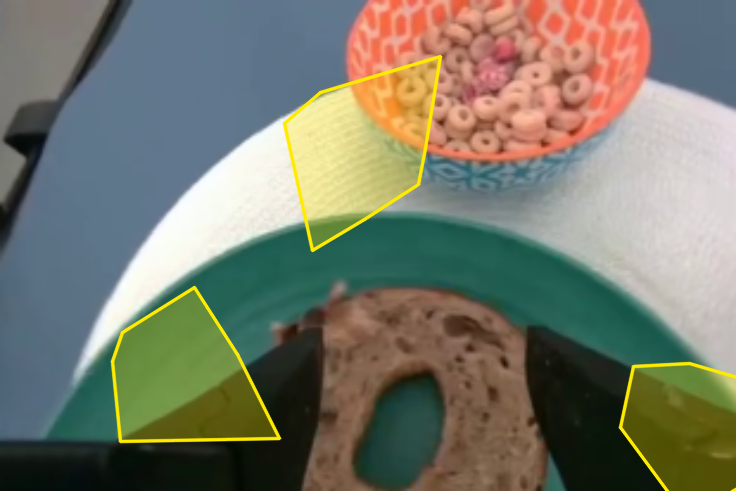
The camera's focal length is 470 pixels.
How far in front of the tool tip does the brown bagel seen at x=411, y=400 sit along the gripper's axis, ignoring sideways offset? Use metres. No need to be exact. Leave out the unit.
0.05
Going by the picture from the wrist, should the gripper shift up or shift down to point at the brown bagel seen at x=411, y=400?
down
